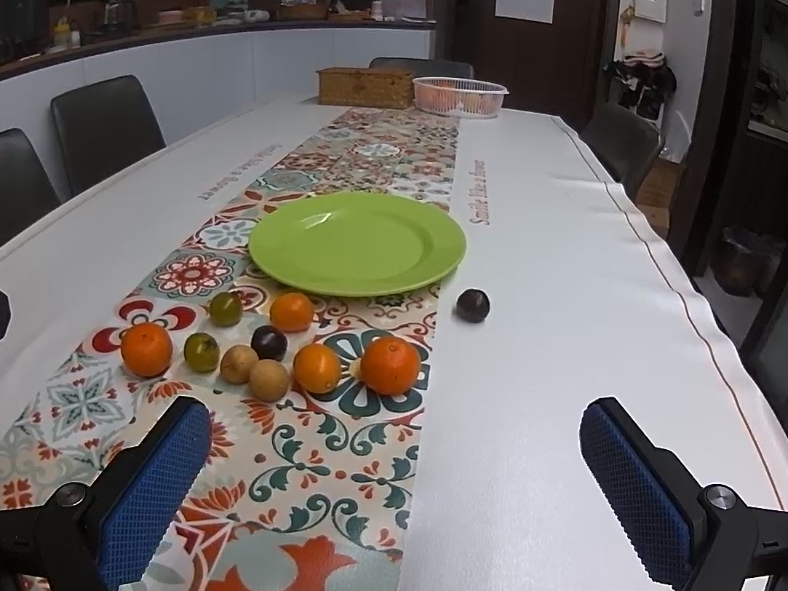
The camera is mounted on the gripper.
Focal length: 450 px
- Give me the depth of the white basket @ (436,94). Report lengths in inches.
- ~43.7in
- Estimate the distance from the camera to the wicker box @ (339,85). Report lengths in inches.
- ~45.8in
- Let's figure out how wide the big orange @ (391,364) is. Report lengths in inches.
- ~1.5in
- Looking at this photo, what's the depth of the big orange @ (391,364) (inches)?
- ~11.2in
